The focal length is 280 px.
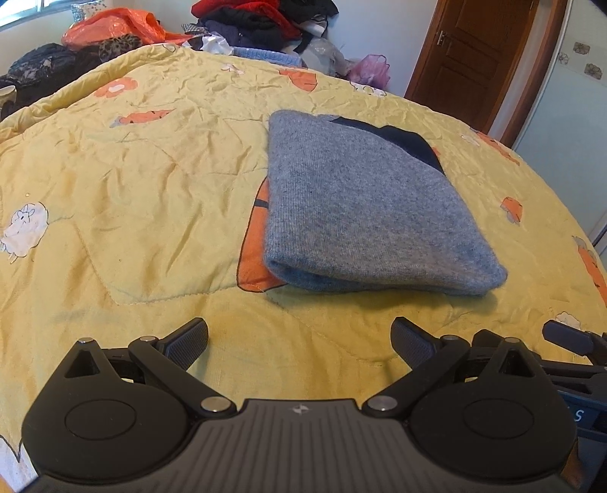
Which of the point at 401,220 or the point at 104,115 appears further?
the point at 104,115

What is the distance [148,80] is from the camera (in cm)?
42.4

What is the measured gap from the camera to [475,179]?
0.411 metres

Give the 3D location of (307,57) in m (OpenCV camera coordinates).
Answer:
(0.055, -1.292, 1.557)

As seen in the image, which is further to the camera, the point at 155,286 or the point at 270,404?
the point at 155,286

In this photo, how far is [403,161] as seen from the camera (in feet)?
0.886

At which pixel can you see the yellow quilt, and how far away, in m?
(132, 197), 0.214 m

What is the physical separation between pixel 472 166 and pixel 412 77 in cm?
211.9

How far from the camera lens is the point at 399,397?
0.062 m

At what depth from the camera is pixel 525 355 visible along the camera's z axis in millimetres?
68

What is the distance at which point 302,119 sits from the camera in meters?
0.289

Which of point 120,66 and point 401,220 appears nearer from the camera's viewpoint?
point 401,220

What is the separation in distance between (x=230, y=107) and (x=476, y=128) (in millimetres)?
2659

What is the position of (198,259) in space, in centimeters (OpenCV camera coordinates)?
(-7.1, 0.5, 19.2)

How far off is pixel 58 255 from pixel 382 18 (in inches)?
100.60

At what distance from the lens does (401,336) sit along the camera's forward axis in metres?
0.126

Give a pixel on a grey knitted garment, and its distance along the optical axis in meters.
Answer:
(364,204), 0.225 meters

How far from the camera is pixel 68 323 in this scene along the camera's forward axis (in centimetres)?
13.0

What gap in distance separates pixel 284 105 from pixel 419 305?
393 mm
